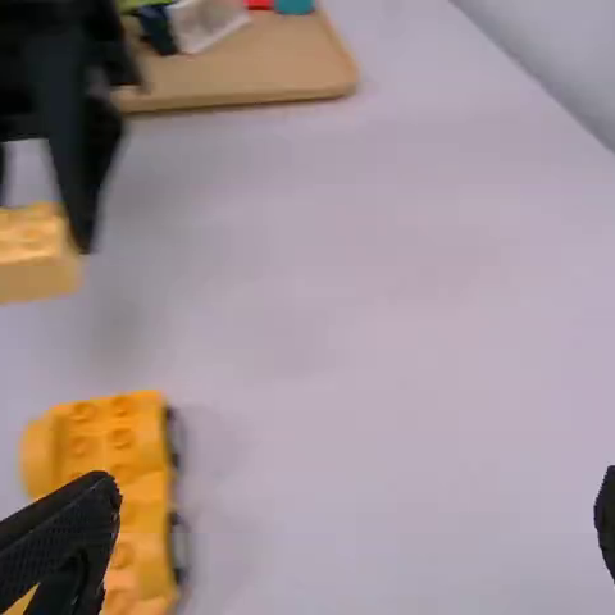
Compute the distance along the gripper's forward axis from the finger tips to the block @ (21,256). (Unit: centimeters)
Something like 9.2 centimeters.
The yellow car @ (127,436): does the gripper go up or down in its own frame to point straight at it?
You'd move down.
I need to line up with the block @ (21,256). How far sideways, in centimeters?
Close to 11.7 centimeters left.
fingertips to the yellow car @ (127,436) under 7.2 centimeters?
No
